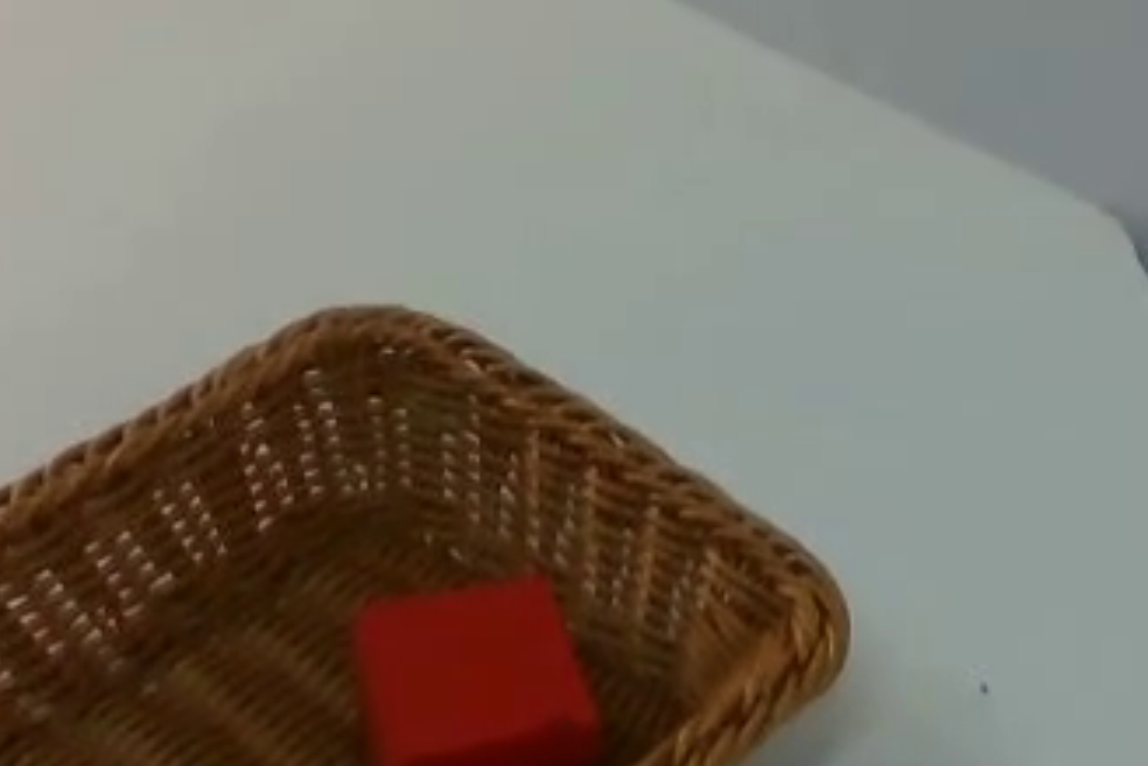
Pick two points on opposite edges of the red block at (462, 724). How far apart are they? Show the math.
Actual span ≈ 5.3 cm
Endpoints: (371, 743), (591, 699)
Span in pixels = √((591 - 371)² + (743 - 699)²) = 224 px
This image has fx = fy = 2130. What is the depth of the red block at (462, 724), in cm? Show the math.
Distance = focal length · actual span / span in pixels = 2130 · 5.3 / 224 = 50.4 cm
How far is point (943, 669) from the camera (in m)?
0.61
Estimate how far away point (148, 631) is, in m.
0.58
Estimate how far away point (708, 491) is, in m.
0.56
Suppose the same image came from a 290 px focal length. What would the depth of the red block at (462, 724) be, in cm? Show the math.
Distance = focal length · actual span / span in pixels = 290 · 5.3 / 224 = 6.9 cm
